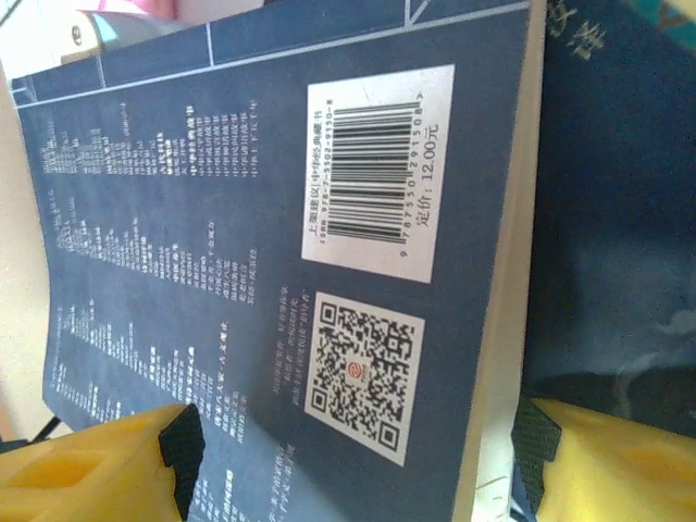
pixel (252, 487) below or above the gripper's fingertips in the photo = below
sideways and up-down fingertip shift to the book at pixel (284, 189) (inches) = 0.6 to the left; 1.8 up
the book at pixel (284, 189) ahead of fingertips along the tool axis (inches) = 0.8
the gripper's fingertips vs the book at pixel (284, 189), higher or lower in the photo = lower
